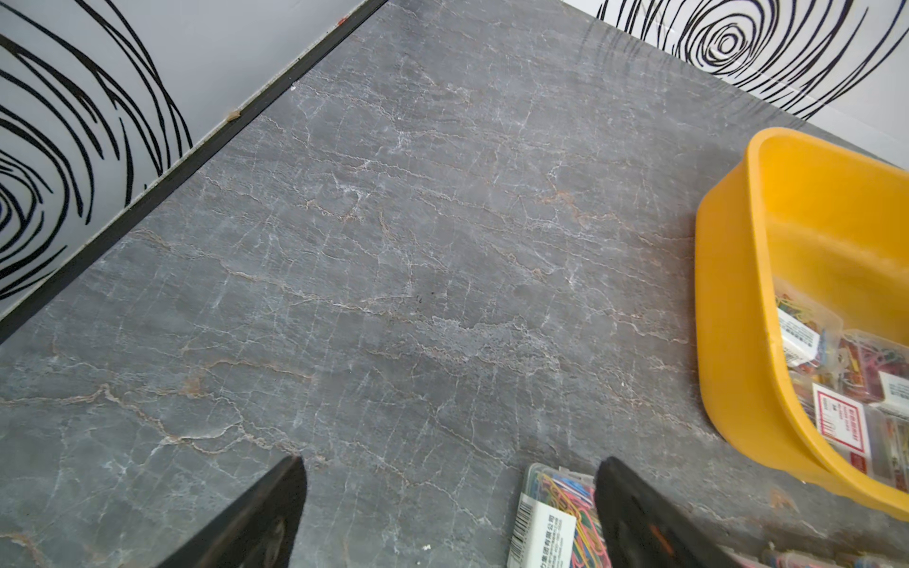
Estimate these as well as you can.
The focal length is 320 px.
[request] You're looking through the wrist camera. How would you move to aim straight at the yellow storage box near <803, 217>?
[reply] Adjust 321 mm to the right and 11 mm up.
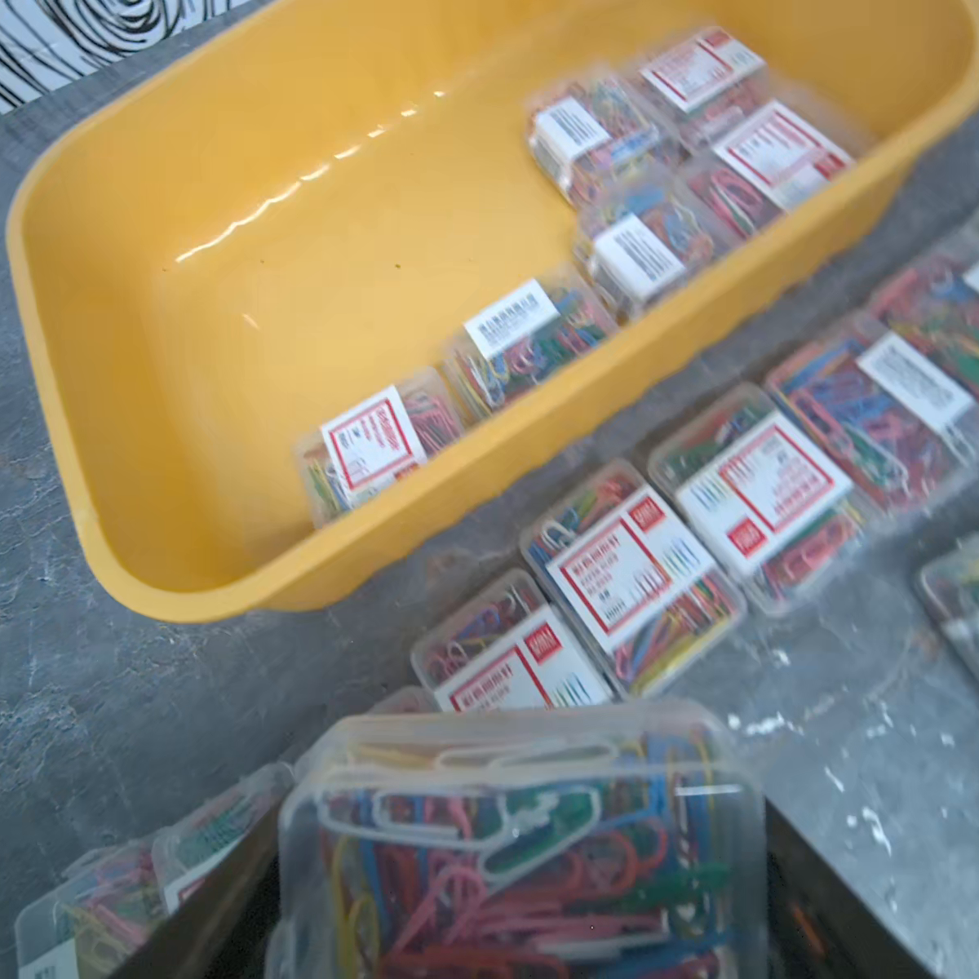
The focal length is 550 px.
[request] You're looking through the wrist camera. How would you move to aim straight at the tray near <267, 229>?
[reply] Adjust 142 mm to the left and 74 mm up.
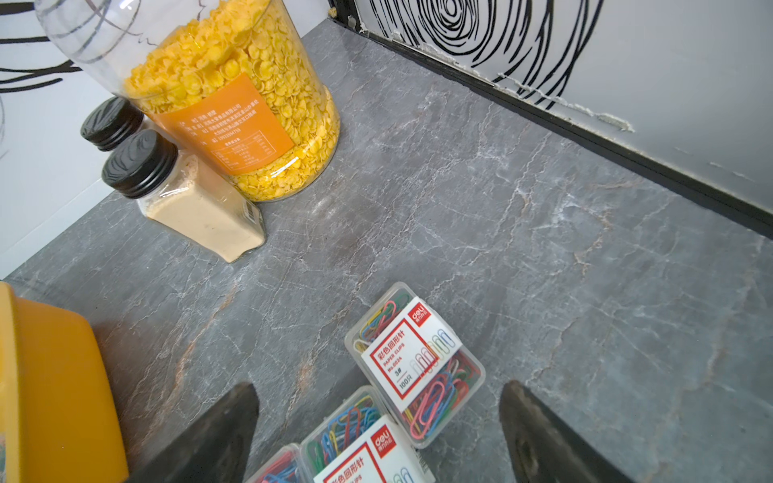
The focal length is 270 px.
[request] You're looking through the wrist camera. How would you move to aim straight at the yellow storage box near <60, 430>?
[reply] Adjust 193 mm to the left and 80 mm down.
